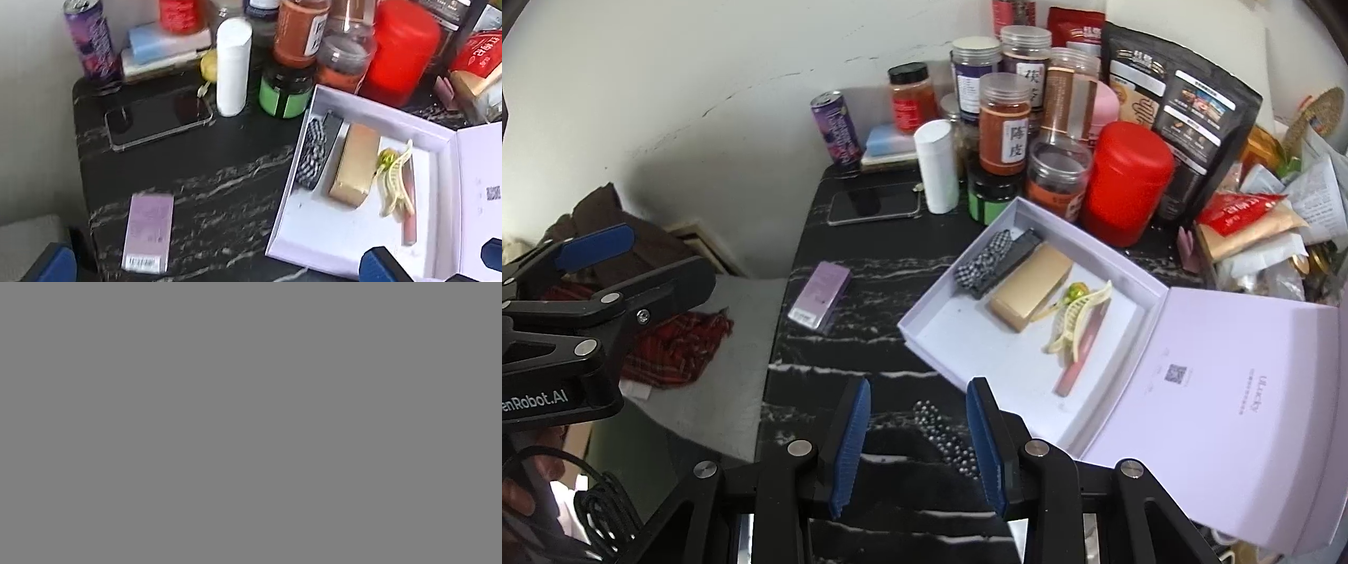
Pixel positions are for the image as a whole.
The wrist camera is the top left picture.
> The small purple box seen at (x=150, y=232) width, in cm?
5.0 cm
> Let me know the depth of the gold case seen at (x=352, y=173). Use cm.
37.8 cm
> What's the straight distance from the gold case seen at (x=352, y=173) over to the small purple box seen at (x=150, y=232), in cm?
24.1 cm
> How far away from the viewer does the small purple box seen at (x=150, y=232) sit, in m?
0.368 m
